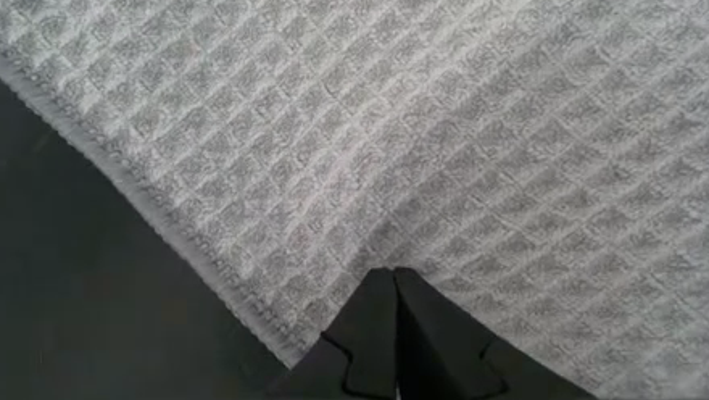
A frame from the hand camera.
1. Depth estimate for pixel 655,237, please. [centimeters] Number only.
10.9
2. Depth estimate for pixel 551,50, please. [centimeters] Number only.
11.2
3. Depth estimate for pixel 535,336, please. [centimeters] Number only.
11.1
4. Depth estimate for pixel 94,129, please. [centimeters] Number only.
11.7
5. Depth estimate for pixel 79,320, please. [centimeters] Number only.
12.4
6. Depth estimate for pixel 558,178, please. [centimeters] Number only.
11.2
